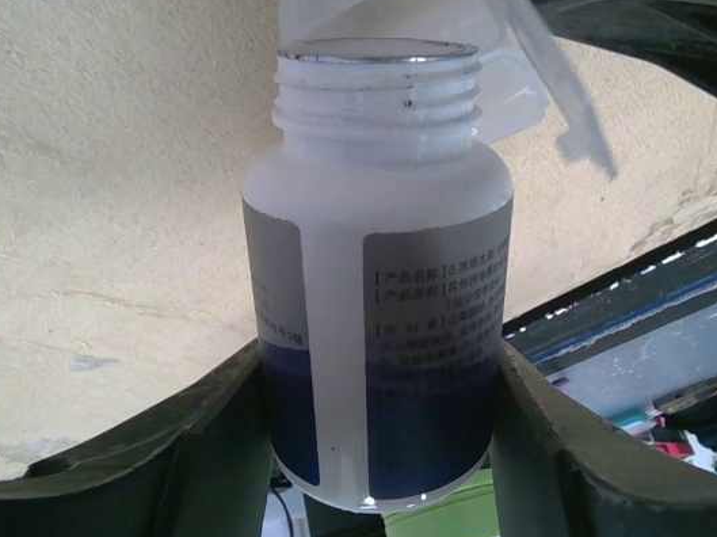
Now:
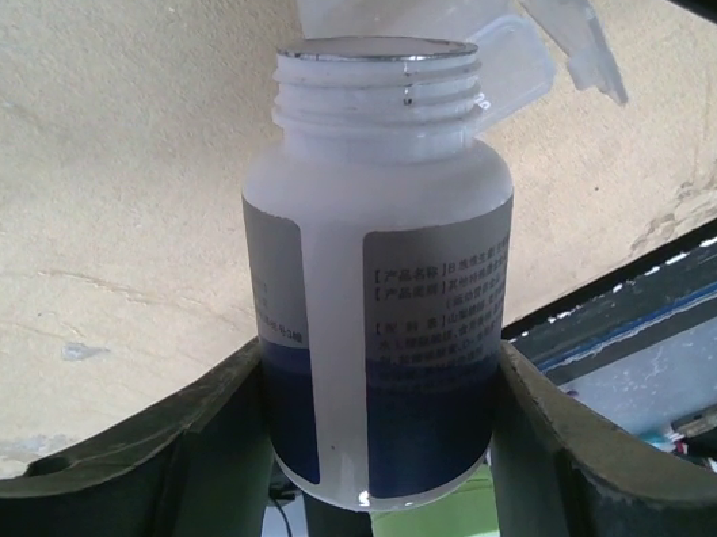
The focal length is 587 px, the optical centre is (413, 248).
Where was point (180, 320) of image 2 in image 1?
[190, 330]
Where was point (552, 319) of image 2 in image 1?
[549, 315]
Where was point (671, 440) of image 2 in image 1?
[651, 416]
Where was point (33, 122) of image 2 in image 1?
[55, 157]
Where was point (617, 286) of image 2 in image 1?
[614, 284]
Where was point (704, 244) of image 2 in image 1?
[699, 245]
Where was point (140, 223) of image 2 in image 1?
[156, 245]
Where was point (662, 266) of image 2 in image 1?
[658, 265]
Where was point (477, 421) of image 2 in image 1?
on the gripper
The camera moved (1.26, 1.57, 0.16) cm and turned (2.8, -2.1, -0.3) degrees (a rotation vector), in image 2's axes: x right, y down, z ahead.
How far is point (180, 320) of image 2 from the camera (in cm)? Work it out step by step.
In image 1: (190, 330)
Lens distortion: small
Without the rotation = (190, 330) rotated by (-2.8, 2.1, 0.3) degrees = (212, 357)
Parallax in y = 357 - 320 = 37 px
Pixels from centre = 357 - 248 = 109 px
Depth = (focal length × move down - pixels from centre × move ahead) / parallax = (587 × 1.57 - 109 × 0.16) / 37 = (921.59 - 17.44) / 37 = 904.15 / 37 = 24.4 cm
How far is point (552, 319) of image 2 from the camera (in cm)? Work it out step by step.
In image 1: (549, 315)
Lens distortion: small
Without the rotation = (549, 315) rotated by (-2.8, 2.1, 0.3) degrees = (572, 346)
Parallax in y = 346 - 319 = 27 px
Pixels from centre = 346 - 248 = 98 px
Depth = (focal length × move down - pixels from centre × move ahead) / parallax = (587 × 1.57 - 98 × 0.16) / 27 = (921.59 - 15.68) / 27 = 905.91 / 27 = 33.6 cm
